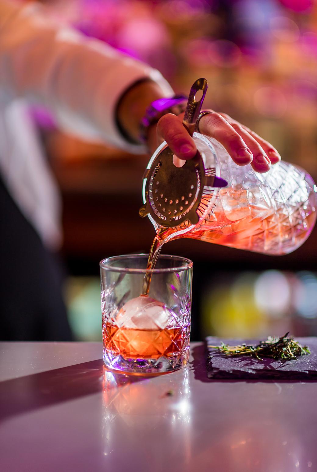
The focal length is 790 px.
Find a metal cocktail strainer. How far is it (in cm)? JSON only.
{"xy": [180, 181], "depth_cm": 69.0}
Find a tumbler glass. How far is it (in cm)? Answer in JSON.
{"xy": [144, 315], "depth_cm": 70.7}
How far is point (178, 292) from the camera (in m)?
0.73
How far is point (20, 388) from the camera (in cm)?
69.2
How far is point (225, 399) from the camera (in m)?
0.66
